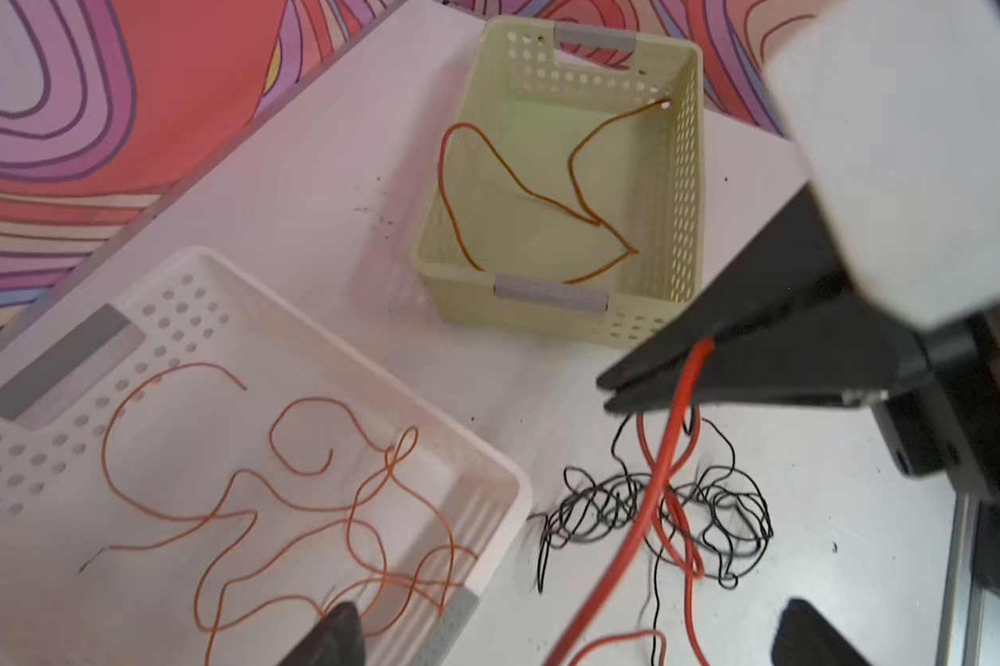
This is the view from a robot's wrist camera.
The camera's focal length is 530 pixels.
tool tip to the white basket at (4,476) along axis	20 centimeters.
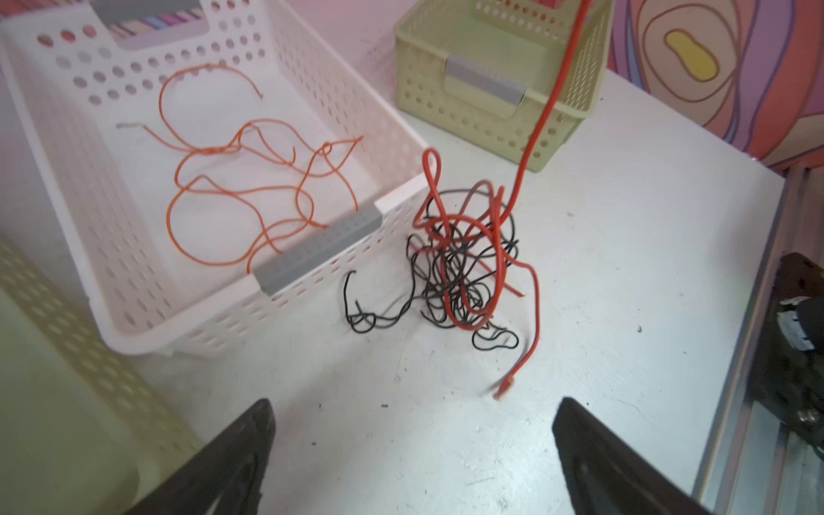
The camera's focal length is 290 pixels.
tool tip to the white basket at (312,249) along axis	9 centimeters.
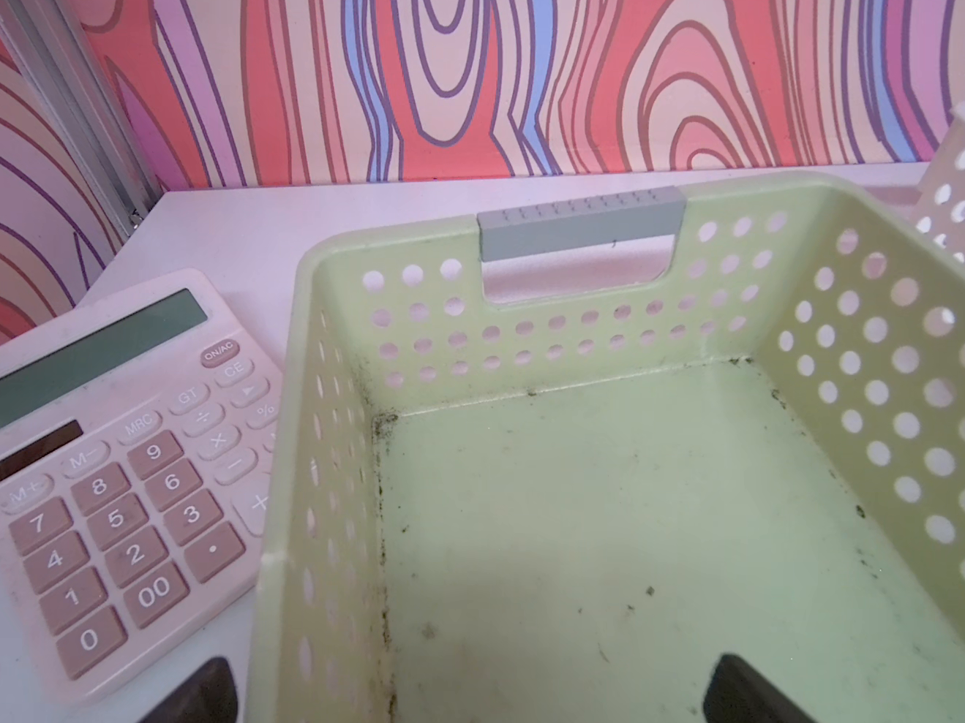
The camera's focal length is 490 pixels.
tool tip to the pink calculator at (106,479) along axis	10 centimeters.
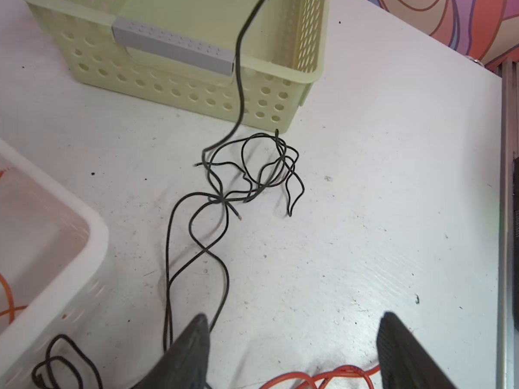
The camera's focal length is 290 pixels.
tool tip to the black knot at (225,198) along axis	14 centimeters.
